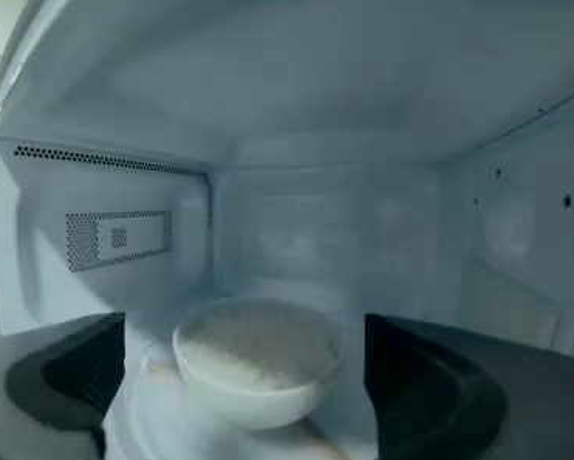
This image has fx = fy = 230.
point (87, 146) depth (from camera) (cm) = 12.6
point (104, 172) depth (from camera) (cm) = 15.8
point (33, 243) depth (from camera) (cm) = 10.8
point (409, 253) depth (from camera) (cm) = 25.3
point (79, 144) depth (from camera) (cm) = 12.0
